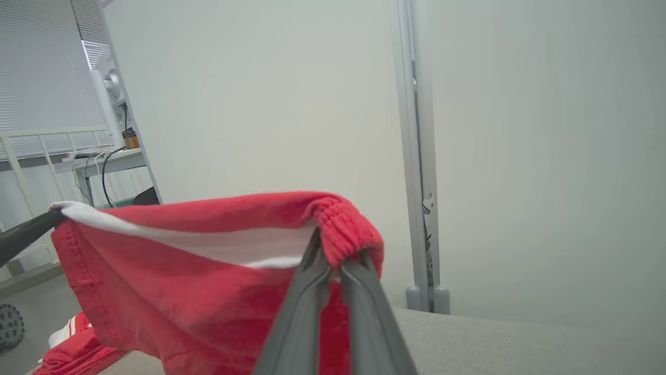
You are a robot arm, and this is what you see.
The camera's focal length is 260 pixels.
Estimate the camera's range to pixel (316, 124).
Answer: That's 69.1 cm.
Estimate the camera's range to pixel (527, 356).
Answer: That's 31.3 cm.
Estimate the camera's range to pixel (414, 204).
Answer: That's 65.3 cm.
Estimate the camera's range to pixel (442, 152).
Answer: That's 59.4 cm.
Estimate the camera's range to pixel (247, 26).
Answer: That's 68.5 cm.
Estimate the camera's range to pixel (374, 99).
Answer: That's 61.3 cm.
